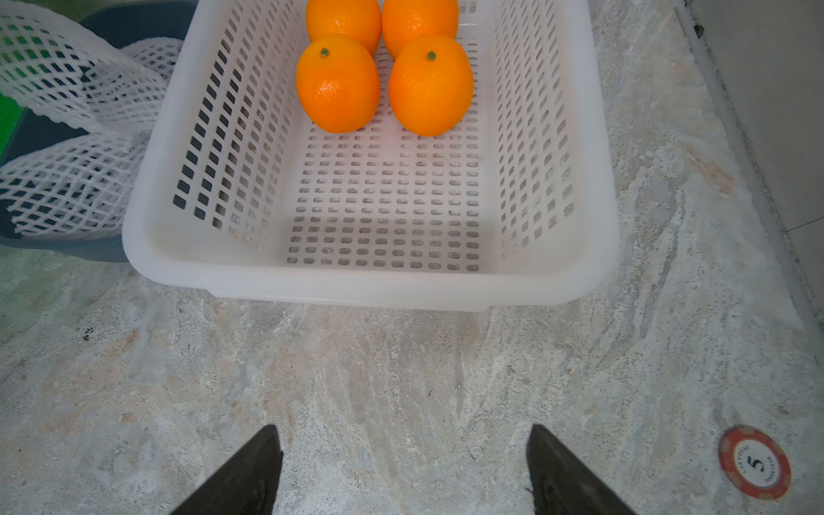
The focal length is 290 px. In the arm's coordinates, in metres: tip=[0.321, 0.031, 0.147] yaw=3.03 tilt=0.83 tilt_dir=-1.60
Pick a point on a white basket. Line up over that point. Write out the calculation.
White basket: at (370, 284)
Where the gripper would land: (416, 411)
Error right in the picture ≈ -0.019 m
Error up in the picture ≈ 0.060 m
Picture right, in the arm's axes = (cos(yaw), sin(yaw)) = (cos(3.03), sin(3.03)) = (-0.994, 0.111)
Picture up, in the arm's axes = (-sin(yaw), cos(yaw)) = (-0.111, -0.994)
Move = error right × picture right + error up × picture up = -0.019 × (-0.994, 0.111) + 0.060 × (-0.111, -0.994) = (0.012, -0.062) m
New position = tip + move = (0.321, 0.031) + (0.012, -0.062) = (0.333, -0.031) m
Length of the move = √(0.012² + (-0.062)²) = 0.063 m
Lined up already (within 0.02 m)? 0.063 ≥ 0.02, so no
